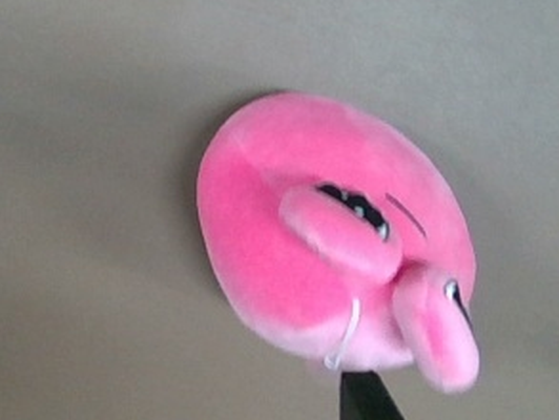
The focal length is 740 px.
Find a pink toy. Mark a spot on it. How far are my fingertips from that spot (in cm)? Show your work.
Where the fingertips would meet: pixel (123, 388), depth ≈ 16.4 cm
Pink toy: pixel (340, 249), depth ≈ 34.6 cm
Ahead = object depth - fingertip depth = 34.6 - 16.4 = 18.2 cm
Right of the fingertips ≈ 8.9 cm
Down from the fingertips ≈ 0.1 cm
Distance = √(ahead² + right² + down²) = √(18.2² + 8.9² + 0.1²) = 20.3 cm
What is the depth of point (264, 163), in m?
0.440
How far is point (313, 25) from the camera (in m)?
0.527
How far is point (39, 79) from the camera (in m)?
0.559
